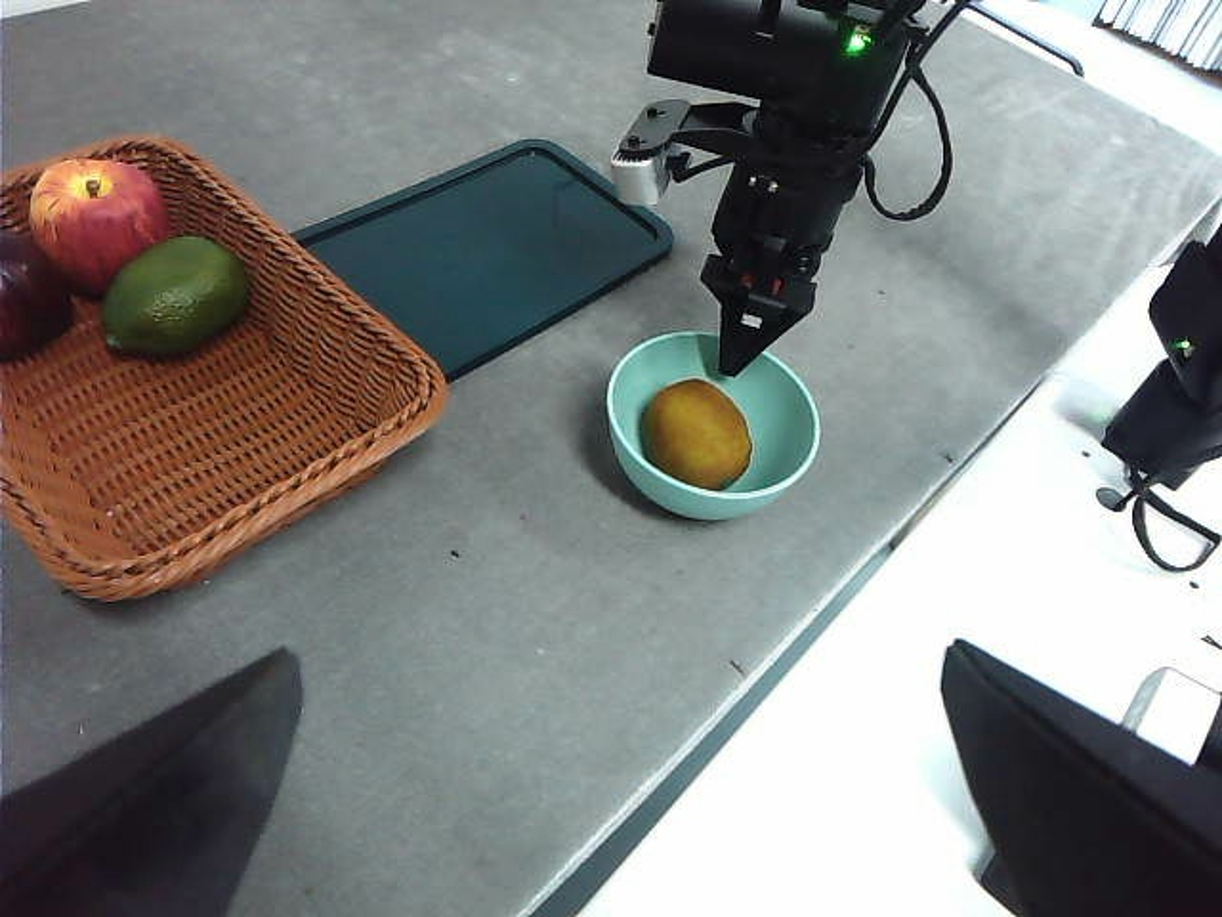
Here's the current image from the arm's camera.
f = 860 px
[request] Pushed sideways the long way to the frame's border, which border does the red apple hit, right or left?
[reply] right
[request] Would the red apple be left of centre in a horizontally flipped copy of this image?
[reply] no
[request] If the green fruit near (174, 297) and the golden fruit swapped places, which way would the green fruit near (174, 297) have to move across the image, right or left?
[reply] right
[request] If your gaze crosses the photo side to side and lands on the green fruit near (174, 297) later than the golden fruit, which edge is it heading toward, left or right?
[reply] left
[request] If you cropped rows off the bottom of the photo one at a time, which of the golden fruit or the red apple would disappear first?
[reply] the golden fruit
